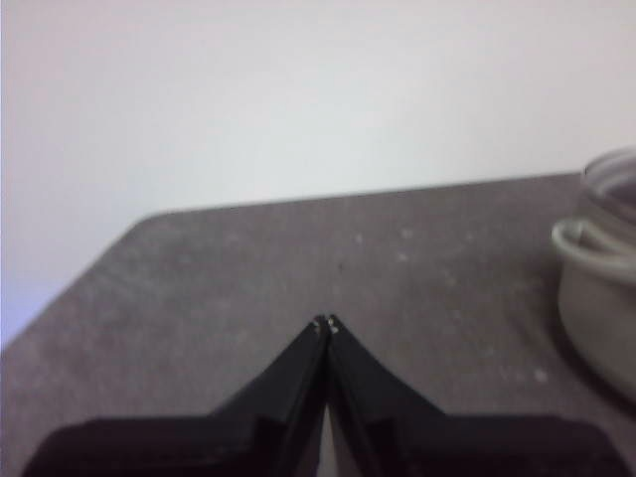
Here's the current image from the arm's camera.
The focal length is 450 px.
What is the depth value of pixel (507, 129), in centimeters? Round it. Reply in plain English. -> The distance from the camera to pixel (507, 129) is 77 cm.
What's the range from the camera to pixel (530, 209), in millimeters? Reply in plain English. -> Pixel (530, 209) has a depth from the camera of 668 mm.
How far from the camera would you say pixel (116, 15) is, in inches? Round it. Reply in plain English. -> Seen from the camera, pixel (116, 15) lies at a depth of 26 in.
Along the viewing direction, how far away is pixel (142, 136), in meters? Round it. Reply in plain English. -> In camera coordinates, pixel (142, 136) has a depth of 0.74 m.
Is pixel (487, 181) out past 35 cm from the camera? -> yes
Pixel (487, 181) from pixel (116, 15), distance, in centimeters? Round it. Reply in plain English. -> The straight-line distance between pixel (487, 181) and pixel (116, 15) is 65 cm.
